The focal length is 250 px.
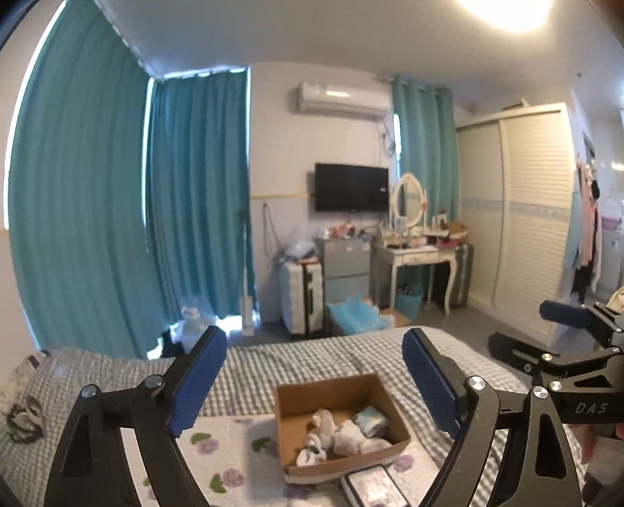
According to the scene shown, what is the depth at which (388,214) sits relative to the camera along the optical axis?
236.0 centimetres

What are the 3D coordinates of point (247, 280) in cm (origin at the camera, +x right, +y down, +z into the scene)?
(-58.4, 24.3, 221.6)

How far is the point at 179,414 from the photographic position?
0.062 m

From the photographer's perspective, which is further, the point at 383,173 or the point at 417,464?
the point at 383,173

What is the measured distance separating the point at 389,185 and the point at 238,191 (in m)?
1.416

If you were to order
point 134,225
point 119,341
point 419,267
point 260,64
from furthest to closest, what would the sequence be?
point 419,267 > point 260,64 > point 134,225 > point 119,341

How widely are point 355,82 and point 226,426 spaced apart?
9.135ft

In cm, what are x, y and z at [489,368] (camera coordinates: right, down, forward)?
(50.9, 32.4, 53.2)

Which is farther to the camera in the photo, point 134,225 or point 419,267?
point 419,267

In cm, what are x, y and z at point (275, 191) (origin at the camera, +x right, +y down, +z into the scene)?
(-32.2, -54.2, 214.6)

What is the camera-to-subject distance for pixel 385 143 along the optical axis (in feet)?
7.489

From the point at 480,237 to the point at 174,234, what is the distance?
303.9cm

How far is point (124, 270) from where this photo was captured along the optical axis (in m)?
1.369

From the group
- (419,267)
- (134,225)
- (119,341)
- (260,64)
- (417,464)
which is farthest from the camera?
(419,267)

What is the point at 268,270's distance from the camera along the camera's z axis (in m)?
2.253

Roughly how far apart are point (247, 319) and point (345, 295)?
877mm

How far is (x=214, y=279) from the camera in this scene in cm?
214.9

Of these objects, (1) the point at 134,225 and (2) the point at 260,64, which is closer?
(1) the point at 134,225

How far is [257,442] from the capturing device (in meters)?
0.402

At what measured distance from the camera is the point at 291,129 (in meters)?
2.075

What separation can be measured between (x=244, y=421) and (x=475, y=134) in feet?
10.019

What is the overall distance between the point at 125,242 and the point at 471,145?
3.371 m

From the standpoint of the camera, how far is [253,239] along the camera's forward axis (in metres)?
2.182
